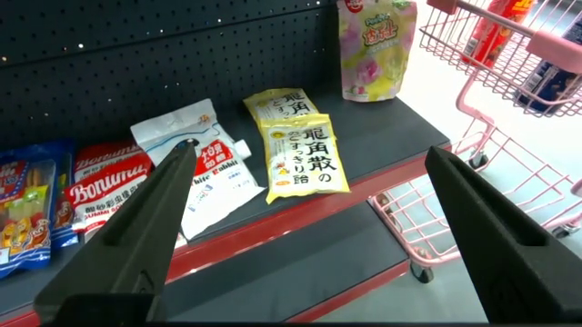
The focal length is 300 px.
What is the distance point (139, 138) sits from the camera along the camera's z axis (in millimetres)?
489

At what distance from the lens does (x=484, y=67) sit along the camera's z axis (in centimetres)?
53.1

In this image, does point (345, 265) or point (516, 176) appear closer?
point (345, 265)

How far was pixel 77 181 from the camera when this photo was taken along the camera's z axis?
0.483 meters

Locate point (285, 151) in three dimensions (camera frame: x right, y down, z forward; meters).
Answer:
(-0.008, -0.030, 0.513)

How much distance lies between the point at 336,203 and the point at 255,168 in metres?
0.150

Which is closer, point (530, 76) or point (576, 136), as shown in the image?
point (530, 76)

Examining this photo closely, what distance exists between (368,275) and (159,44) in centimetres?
73.0

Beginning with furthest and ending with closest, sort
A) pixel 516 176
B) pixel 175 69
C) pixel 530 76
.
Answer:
pixel 516 176 → pixel 175 69 → pixel 530 76

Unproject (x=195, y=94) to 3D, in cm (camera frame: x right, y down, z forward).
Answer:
(-19.0, -14.8, 59.3)

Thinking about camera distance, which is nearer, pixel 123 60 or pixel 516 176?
pixel 123 60

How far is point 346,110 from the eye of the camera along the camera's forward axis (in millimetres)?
637

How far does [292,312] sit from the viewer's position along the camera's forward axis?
73.9 cm

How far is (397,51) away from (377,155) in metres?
0.241

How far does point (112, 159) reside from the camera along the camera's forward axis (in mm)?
510

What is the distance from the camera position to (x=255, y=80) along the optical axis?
631 mm

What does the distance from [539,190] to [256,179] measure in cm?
131.6

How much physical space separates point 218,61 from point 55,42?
0.815ft

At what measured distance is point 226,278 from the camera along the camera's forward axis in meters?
0.783

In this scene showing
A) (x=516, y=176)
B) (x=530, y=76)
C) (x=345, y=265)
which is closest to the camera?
(x=530, y=76)

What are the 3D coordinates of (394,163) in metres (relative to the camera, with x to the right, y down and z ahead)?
(0.188, -0.010, 0.535)

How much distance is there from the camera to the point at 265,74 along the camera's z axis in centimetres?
63.2

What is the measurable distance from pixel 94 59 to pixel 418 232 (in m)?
0.994
